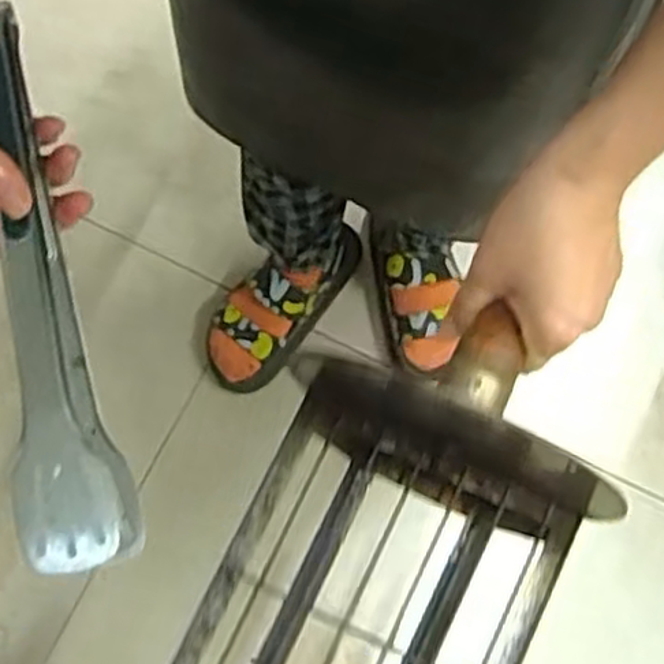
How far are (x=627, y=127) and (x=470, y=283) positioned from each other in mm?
107

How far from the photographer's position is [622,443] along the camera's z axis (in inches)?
46.61

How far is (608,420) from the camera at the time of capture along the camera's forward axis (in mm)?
1208

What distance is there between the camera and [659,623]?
1.121m

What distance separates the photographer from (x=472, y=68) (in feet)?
2.128

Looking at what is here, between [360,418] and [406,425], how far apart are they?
0.025m

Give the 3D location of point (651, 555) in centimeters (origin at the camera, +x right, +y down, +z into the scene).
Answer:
(40.9, 28.6, 114.0)

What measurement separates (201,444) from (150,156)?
17.52 inches

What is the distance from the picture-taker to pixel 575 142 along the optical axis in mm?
435

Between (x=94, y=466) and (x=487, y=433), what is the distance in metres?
0.205

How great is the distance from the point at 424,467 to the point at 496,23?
0.292 m

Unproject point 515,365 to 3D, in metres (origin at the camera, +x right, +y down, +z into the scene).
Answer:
(0.096, 0.019, 0.475)

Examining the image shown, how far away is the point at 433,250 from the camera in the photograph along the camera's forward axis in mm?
1110

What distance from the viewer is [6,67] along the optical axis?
46.8 cm

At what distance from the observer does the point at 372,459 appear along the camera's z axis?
1.612 feet

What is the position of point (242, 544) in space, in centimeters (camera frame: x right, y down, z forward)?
(-4.6, 11.3, 47.9)

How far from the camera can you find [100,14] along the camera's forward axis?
134.6 cm
